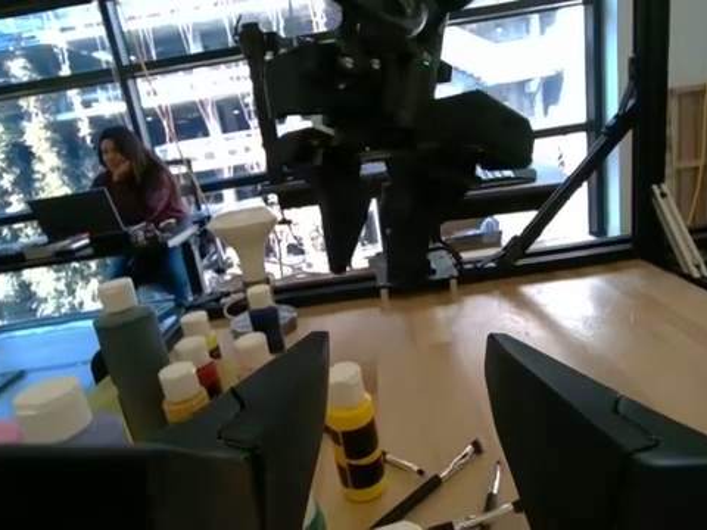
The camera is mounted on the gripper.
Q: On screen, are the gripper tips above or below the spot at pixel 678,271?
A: below
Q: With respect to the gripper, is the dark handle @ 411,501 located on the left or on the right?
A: right
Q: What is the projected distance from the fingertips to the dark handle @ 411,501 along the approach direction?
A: approximately 6.4 inches
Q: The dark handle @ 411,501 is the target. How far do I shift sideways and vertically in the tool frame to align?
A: right: 0.9 inches, down: 8.3 inches
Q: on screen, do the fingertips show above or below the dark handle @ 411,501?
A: above
